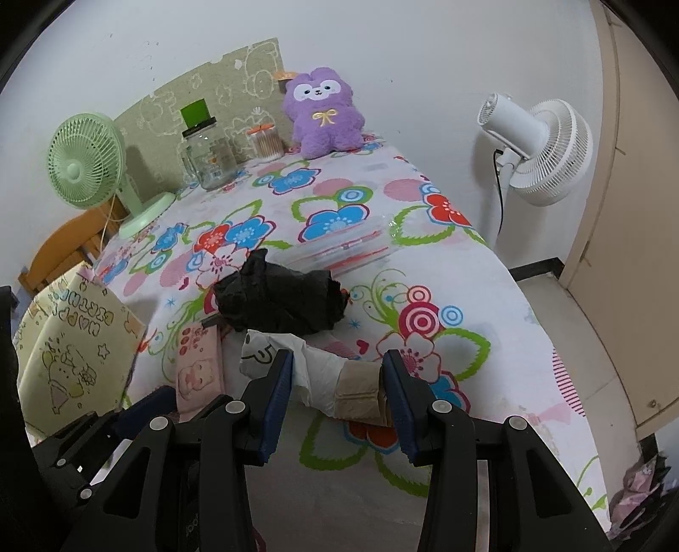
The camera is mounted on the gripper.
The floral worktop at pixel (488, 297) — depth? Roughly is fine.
6 inches

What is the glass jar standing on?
The table with the floral cloth

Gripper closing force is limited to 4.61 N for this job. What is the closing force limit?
4.61 N

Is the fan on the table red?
No, it's light green.

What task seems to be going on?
The gripper seems to be picking up or handling a crumpled white and brown item on the table.

